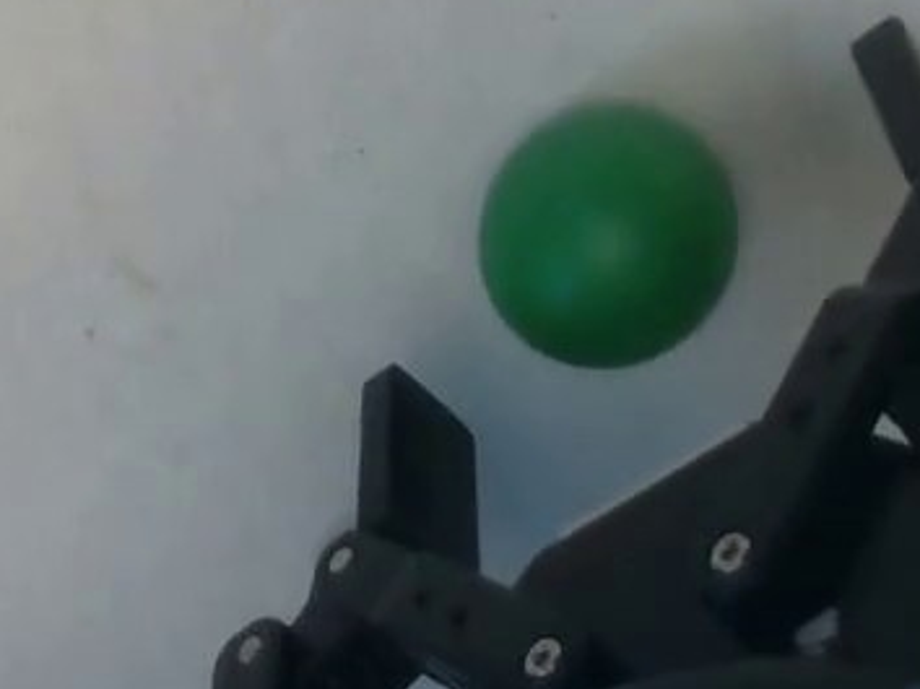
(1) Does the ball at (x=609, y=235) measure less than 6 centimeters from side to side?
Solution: yes
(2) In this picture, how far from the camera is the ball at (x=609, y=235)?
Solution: ~25.1 centimeters
